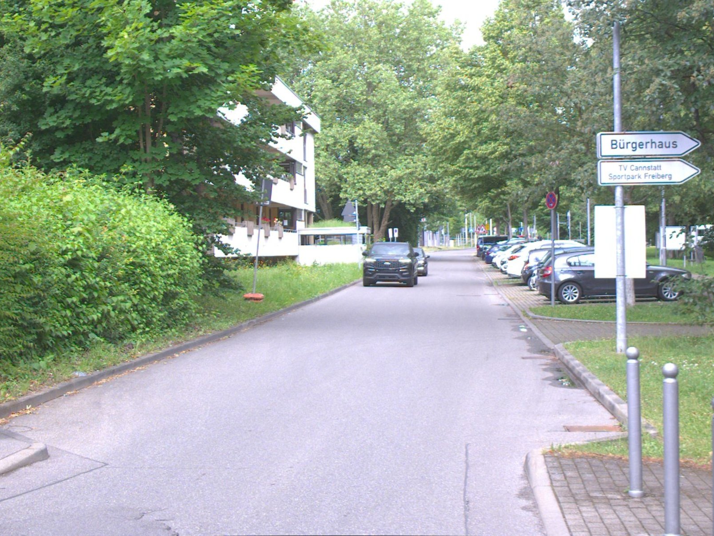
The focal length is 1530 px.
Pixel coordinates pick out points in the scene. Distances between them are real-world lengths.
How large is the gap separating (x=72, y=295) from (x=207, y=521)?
31.2 ft

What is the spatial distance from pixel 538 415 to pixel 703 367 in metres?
5.07

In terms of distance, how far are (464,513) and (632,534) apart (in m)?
1.22

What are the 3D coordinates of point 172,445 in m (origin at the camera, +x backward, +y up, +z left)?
(-12.46, -1.44, 1.50)

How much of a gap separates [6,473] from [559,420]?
19.2ft

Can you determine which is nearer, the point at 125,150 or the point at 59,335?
the point at 59,335

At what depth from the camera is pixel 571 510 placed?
30.4ft

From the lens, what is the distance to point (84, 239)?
19044 mm

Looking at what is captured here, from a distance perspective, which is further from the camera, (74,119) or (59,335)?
(74,119)

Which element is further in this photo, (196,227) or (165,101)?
(165,101)

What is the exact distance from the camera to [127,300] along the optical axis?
20.4 meters

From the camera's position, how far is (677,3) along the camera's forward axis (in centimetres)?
2476

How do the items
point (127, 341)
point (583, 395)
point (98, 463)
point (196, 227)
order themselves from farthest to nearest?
1. point (196, 227)
2. point (127, 341)
3. point (583, 395)
4. point (98, 463)

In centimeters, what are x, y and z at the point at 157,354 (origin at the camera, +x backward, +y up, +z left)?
(-2096, -119, 274)

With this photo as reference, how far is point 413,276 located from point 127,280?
39295mm

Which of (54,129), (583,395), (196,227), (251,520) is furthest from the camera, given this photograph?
(54,129)

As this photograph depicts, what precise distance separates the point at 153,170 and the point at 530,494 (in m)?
19.1

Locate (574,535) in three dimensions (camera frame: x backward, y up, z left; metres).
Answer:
(-8.48, -1.47, -1.20)

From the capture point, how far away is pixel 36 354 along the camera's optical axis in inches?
663

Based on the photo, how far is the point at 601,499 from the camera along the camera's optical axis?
9583mm

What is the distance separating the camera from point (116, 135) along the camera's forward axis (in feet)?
96.5

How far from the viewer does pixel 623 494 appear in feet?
31.8

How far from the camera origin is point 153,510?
956cm
